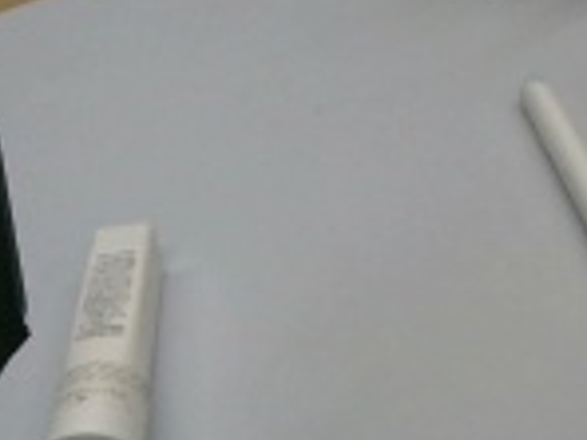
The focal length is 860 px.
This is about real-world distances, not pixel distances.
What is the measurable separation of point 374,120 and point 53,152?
132 millimetres

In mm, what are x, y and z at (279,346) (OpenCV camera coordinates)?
(-3, 37, 258)

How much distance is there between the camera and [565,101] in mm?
342

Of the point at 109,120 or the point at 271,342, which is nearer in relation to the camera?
the point at 271,342

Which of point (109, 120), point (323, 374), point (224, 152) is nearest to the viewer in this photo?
point (323, 374)

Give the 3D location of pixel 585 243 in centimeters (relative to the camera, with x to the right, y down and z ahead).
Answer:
(9.5, 0.8, 27.3)

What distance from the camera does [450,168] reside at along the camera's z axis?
0.316 meters

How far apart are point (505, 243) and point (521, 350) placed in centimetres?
4.8

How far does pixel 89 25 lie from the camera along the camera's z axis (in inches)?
18.02

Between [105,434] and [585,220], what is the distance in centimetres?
16.1

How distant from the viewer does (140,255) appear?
10.59 inches

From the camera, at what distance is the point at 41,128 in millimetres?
379

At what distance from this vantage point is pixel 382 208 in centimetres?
30.3

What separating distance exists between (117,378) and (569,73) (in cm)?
23.3

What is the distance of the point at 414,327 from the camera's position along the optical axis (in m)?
0.255

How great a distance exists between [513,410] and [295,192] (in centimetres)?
12.4

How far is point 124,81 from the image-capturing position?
40.5cm

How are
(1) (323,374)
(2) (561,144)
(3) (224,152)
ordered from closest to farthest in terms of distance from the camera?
1. (1) (323,374)
2. (2) (561,144)
3. (3) (224,152)

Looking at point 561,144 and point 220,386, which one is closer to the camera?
point 220,386

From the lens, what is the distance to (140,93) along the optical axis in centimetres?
39.4

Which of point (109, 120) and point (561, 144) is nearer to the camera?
point (561, 144)

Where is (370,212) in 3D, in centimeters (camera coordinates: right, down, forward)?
(2.8, -0.3, 30.1)

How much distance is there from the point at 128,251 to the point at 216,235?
0.136 feet
